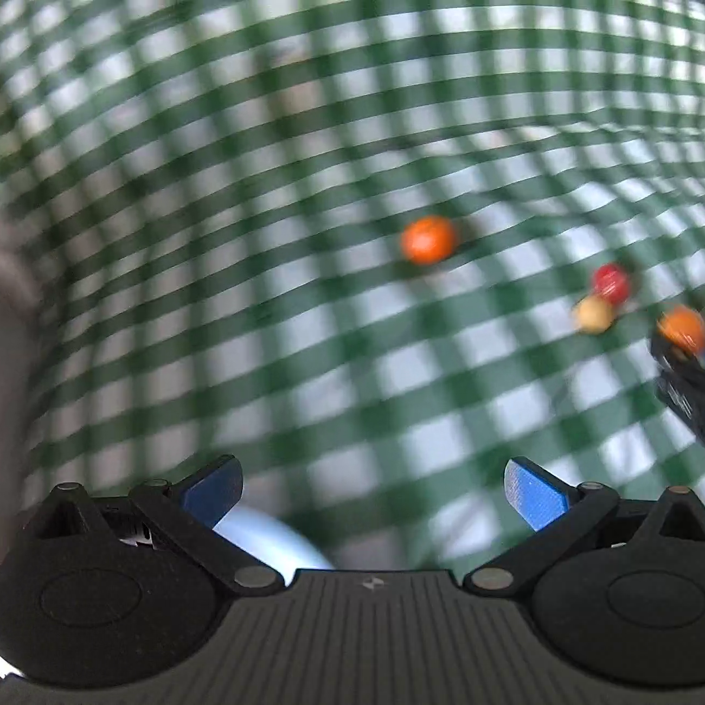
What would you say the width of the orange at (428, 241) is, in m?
Just about 0.044 metres.
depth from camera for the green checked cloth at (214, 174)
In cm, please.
It's 37.4 centimetres away.
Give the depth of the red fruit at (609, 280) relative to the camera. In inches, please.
Its depth is about 10.4 inches.
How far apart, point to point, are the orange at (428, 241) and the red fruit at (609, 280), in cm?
Approximately 14.3 centimetres.
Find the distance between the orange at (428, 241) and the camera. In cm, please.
Its depth is about 29.6 centimetres.
